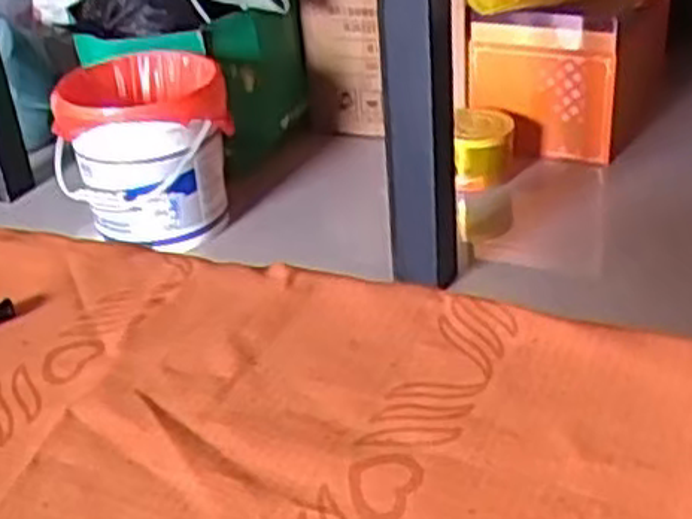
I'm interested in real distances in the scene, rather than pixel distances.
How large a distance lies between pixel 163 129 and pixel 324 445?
1081mm

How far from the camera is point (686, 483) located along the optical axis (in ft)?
1.223

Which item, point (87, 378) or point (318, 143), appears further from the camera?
point (318, 143)

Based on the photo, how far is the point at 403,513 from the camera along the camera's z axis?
1.216ft

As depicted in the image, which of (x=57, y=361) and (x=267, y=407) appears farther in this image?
(x=57, y=361)

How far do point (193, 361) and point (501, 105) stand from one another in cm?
136.9

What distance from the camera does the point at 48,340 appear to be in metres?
0.489

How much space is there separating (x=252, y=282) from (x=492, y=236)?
1.272 meters

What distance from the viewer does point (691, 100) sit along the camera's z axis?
201.5 cm

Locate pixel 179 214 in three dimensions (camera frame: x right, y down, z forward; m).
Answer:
(-0.261, -0.071, 1.524)

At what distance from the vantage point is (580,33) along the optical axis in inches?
68.89

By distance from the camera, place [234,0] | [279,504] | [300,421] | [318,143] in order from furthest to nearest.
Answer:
[318,143], [234,0], [300,421], [279,504]

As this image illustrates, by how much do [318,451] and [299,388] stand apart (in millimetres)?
45

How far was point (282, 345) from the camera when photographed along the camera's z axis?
0.471 metres

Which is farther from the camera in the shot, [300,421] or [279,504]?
[300,421]

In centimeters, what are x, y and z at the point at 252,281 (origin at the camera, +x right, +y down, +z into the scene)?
(-4.9, 1.1, 51.4)

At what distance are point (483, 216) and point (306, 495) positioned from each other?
4.325 ft

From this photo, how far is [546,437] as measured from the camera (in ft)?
1.325

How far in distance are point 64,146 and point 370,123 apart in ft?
2.020

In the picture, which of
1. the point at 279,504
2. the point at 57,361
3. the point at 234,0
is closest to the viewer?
the point at 279,504

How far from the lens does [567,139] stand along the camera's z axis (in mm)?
1769

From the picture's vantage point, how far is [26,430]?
1.407 ft

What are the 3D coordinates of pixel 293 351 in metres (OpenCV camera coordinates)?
(-0.025, 0.044, 0.466)
